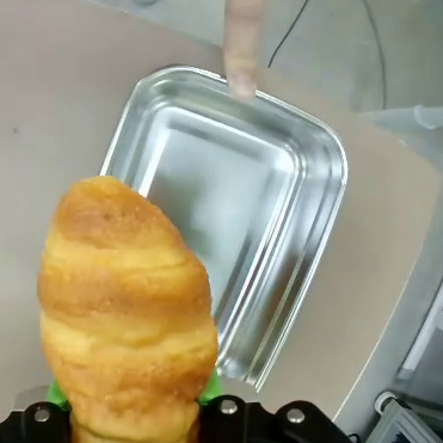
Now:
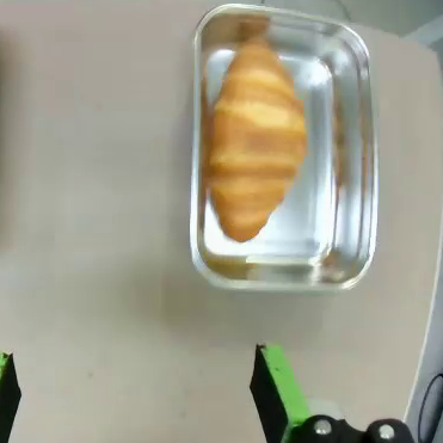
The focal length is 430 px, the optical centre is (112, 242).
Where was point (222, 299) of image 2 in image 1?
hidden
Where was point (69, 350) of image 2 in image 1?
out of view
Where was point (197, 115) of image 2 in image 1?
hidden
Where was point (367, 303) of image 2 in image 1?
hidden
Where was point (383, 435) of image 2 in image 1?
on the gripper
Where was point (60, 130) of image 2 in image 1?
out of view
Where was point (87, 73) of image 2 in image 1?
[16, 88]
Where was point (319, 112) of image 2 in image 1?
[269, 207]
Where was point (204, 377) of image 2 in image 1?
hidden
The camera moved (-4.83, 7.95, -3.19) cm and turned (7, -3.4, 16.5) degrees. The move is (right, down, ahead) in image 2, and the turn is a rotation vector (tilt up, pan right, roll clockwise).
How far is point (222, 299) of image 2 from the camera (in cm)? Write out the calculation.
Match in image 1: hidden, so can't triangulate
Estimated depth ≈ 31.6 cm
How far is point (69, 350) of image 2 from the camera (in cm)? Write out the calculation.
Match in image 1: out of view, so can't triangulate
Estimated depth ≈ 32.6 cm
